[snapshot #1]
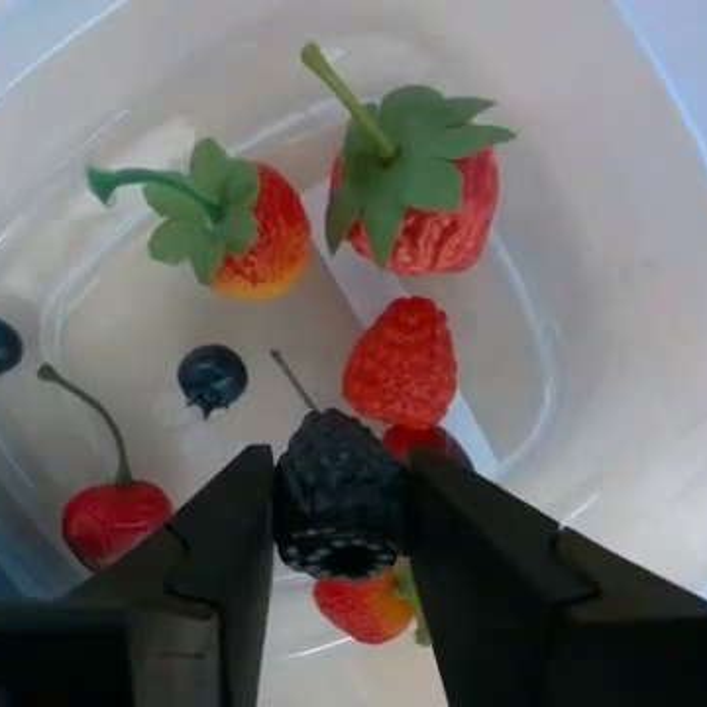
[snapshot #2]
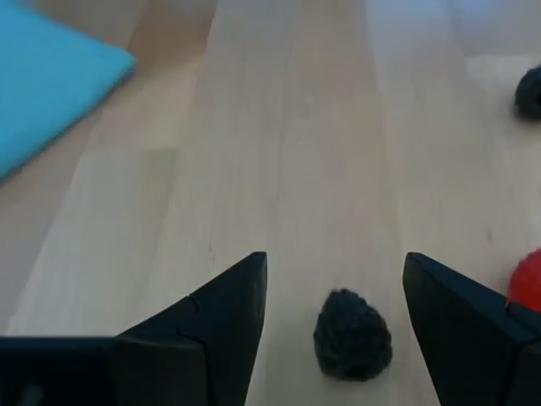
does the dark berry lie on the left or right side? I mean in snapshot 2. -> right
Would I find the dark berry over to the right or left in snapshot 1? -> left
